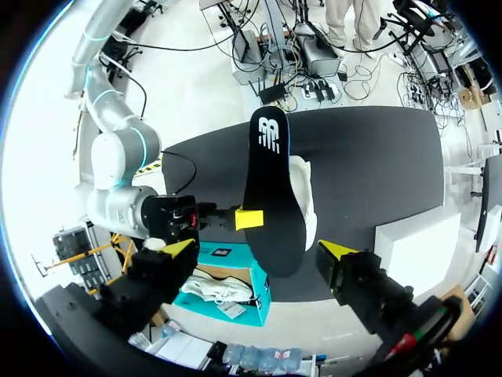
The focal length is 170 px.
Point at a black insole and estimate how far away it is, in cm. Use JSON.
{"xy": [276, 243], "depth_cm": 22.3}
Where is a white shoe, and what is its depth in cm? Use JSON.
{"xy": [299, 168], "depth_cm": 40.2}
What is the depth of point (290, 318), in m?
1.366
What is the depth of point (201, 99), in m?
1.408
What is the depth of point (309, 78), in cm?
99.8
